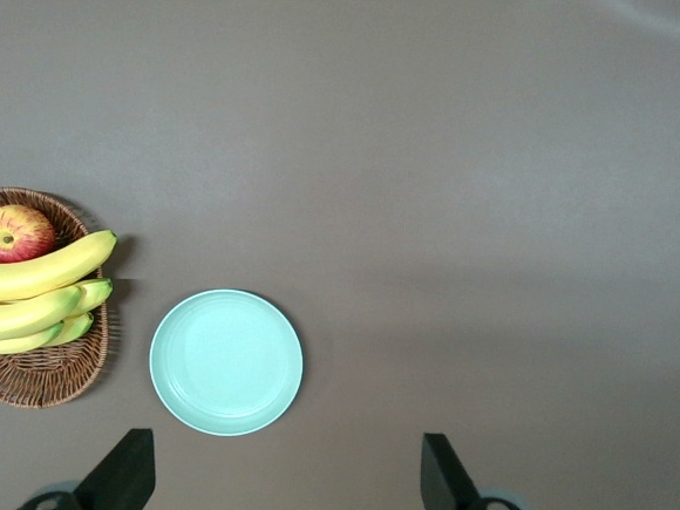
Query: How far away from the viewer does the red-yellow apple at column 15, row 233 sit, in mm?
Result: Roughly 512 mm from the viewpoint.
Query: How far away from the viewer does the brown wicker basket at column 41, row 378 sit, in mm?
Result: Roughly 602 mm from the viewpoint.
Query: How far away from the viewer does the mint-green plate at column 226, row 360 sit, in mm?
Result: Roughly 611 mm from the viewpoint.
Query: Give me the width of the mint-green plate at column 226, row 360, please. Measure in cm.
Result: Just about 19.9 cm.
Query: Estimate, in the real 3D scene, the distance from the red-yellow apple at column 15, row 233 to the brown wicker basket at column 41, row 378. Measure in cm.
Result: My estimate is 20.4 cm.
